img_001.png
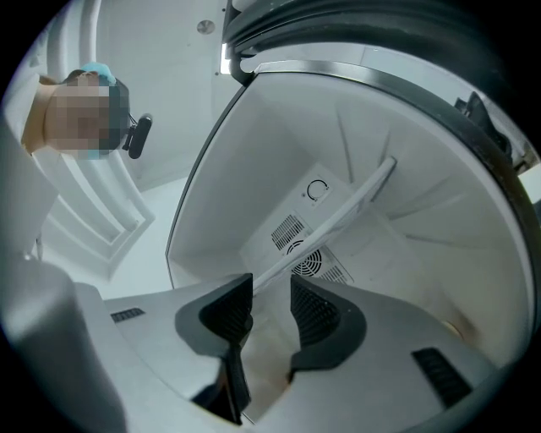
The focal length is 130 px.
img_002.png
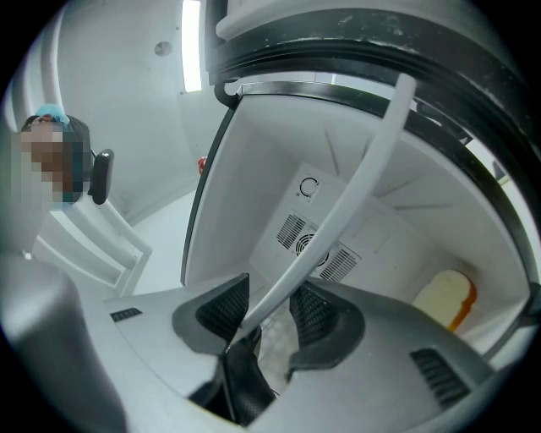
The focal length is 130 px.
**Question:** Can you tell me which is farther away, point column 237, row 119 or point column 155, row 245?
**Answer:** point column 155, row 245

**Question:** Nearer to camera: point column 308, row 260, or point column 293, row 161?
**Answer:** point column 308, row 260

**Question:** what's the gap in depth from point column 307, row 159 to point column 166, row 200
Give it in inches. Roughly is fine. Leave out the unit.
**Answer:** 46

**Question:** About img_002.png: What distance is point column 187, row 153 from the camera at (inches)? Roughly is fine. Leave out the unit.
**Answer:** 62

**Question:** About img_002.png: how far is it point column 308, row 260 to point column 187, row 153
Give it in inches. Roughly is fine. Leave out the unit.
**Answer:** 86

